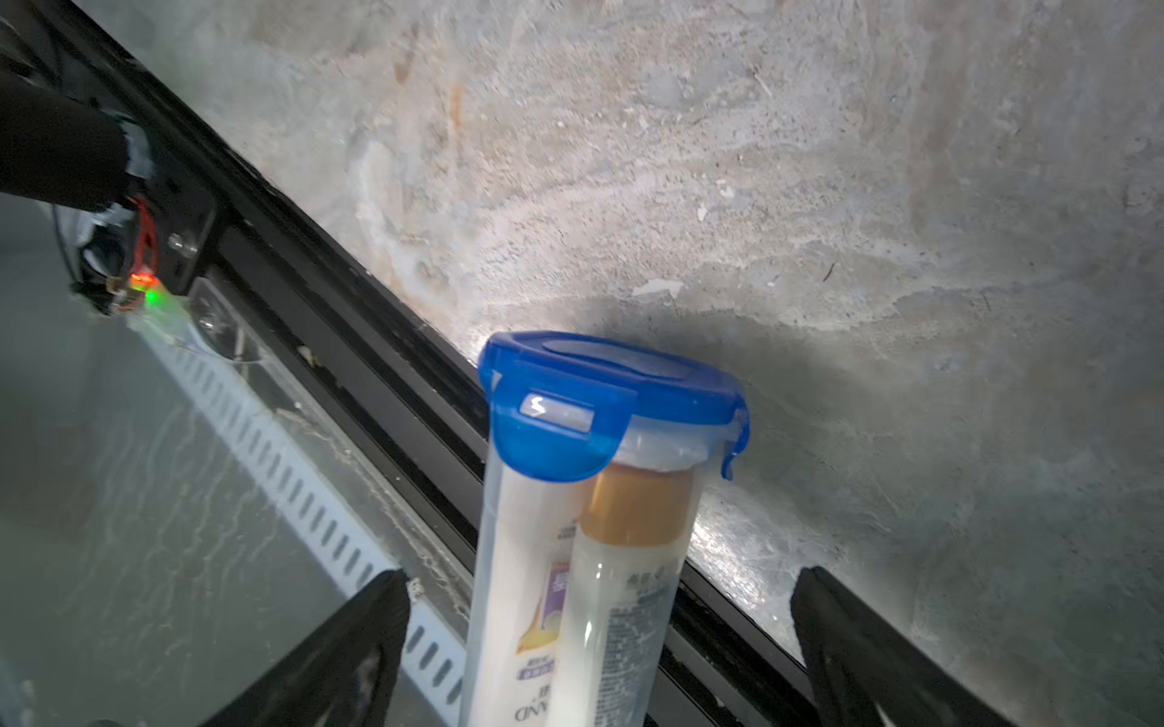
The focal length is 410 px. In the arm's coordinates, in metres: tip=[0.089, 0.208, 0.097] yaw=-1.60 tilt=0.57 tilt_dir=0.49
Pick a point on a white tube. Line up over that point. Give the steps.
White tube: pixel (523, 567)
Going straight down, the gripper lands at: (614, 559)
Gap right in the picture ≈ -0.025 m
Gap up in the picture ≈ -0.004 m
Picture right, in the arm's axes = (cos(yaw), sin(yaw)) = (cos(-1.60), sin(-1.60)) = (-0.029, -1.000)
Picture up, in the arm's axes = (-sin(yaw), cos(yaw)) = (1.000, -0.029)
Move = gap right * picture right + gap up * picture up = -0.025 * (-0.029, -1.000) + (-0.004) * (1.000, -0.029) = (-0.003, 0.025) m
New position = tip + move = (0.089, 0.208) + (-0.003, 0.025) = (0.086, 0.233) m
Distance to move = sqrt((-0.003)^2 + 0.025^2) = 0.025 m
Lined up before moving (within 0.02 m)? 0.025 >= 0.02, so no
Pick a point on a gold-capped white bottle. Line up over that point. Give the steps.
Gold-capped white bottle: pixel (635, 509)
Going straight down, the gripper lands at: (614, 559)
Gap right in the picture ≈ 0.006 m
Gap up in the picture ≈ 0.013 m
Picture right, in the arm's axes = (cos(yaw), sin(yaw)) = (cos(-1.60), sin(-1.60)) = (-0.029, -1.000)
Picture up, in the arm's axes = (-sin(yaw), cos(yaw)) = (1.000, -0.029)
Move = gap right * picture right + gap up * picture up = 0.006 * (-0.029, -1.000) + 0.013 * (1.000, -0.029) = (0.013, -0.006) m
New position = tip + move = (0.089, 0.208) + (0.013, -0.006) = (0.102, 0.202) m
Distance to move = sqrt(0.013^2 + (-0.006)^2) = 0.014 m
Lined up before moving (within 0.02 m)? 0.014 < 0.02, so yes
